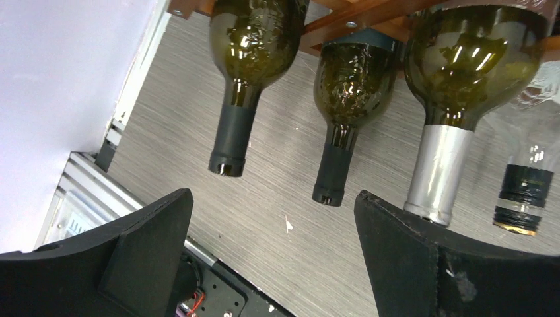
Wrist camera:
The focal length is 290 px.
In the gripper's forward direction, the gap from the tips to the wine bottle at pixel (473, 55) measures 0.069 m.
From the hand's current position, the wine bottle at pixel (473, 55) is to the right.
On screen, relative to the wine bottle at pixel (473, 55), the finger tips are lower.
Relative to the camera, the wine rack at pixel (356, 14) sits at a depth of 0.187 m.
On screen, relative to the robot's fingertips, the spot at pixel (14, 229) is lower.
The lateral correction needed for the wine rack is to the right.
